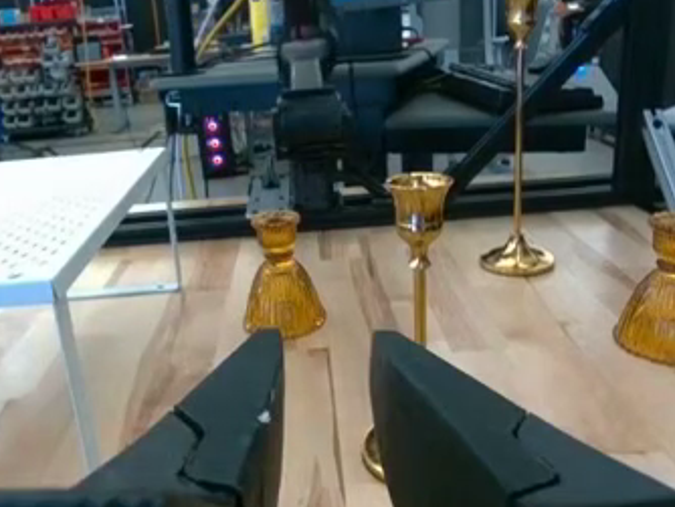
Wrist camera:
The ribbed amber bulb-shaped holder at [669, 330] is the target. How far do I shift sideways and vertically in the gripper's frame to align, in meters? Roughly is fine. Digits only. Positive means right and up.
(0.26, -0.15)
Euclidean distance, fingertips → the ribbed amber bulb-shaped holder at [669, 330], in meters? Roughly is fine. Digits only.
0.43
